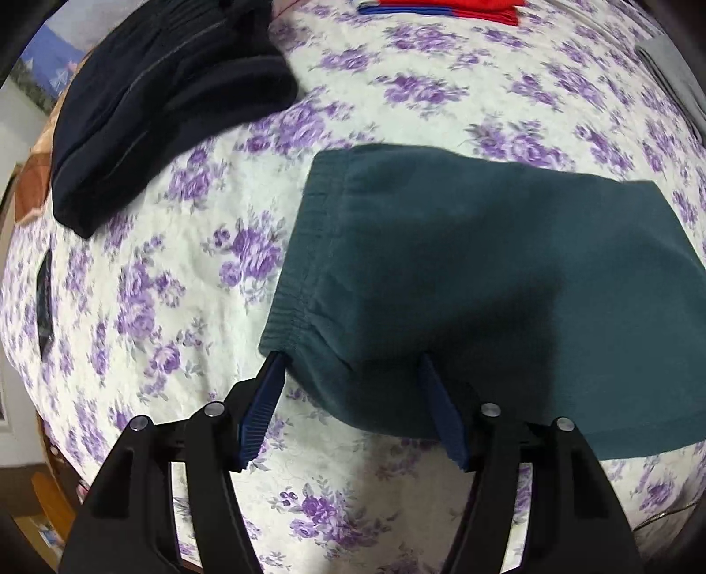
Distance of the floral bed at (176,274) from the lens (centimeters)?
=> 14.4 cm.
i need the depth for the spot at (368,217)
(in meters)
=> 0.118 m.
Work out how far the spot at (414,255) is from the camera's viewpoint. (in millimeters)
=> 114 mm.
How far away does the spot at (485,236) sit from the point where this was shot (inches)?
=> 4.4 in.
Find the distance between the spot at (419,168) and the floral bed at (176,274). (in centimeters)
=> 15.1 cm.
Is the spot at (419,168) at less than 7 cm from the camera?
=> No.
